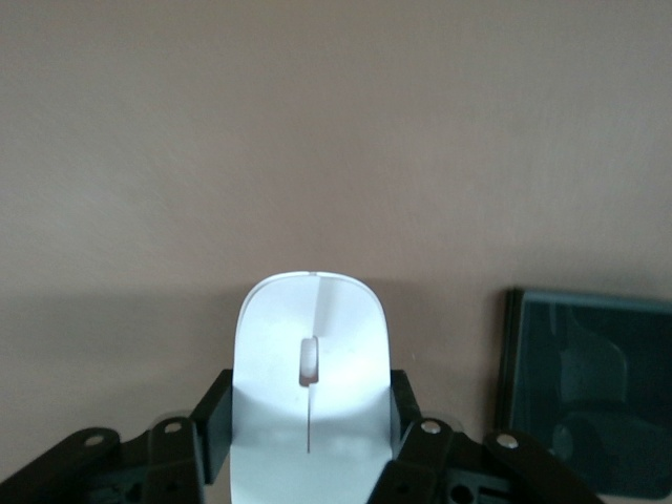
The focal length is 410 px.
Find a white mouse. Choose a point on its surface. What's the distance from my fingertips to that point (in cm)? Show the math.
Where the fingertips would meet: pixel (313, 410), depth ~ 16.4 cm
White mouse: pixel (311, 359), depth ~ 13.7 cm
Forward = object depth - fingertip depth = 13.7 - 16.4 = -2.7 cm
Right of the fingertips ~ 0.1 cm
Down from the fingertips ~ -2.7 cm
Distance = sqrt(forward**2 + right**2 + down**2) = sqrt((-2.7)**2 + 0.1**2 + (-2.7)**2) = 3.8 cm
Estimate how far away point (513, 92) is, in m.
0.181
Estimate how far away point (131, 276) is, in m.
0.186
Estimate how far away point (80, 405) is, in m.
0.187
